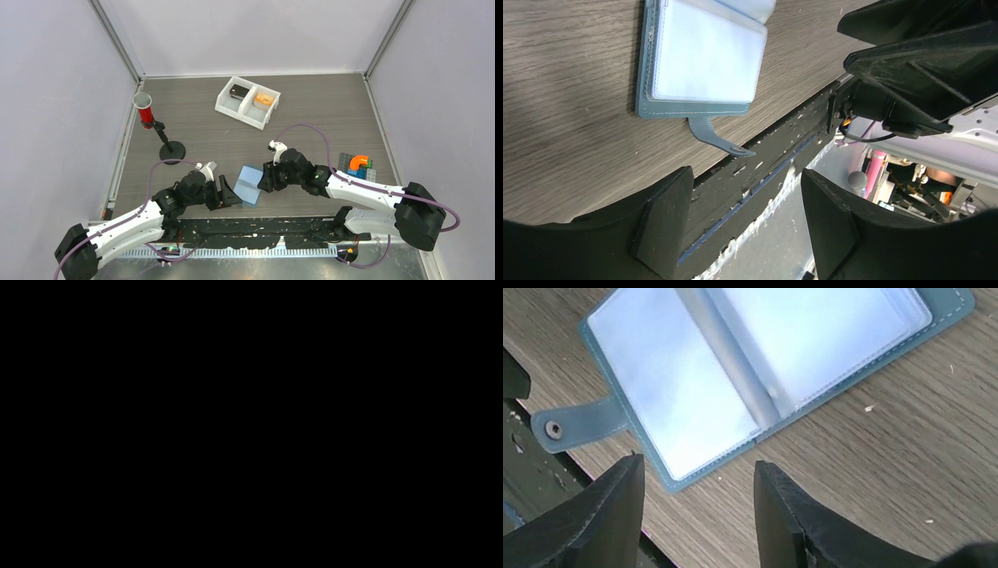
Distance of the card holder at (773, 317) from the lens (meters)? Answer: 0.191 meters.
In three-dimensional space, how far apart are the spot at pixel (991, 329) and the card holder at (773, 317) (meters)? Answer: 0.078 meters.
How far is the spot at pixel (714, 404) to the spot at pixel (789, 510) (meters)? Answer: 0.117 meters.
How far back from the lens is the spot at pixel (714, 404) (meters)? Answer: 0.211 meters.
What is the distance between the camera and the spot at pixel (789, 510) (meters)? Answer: 0.100 meters.
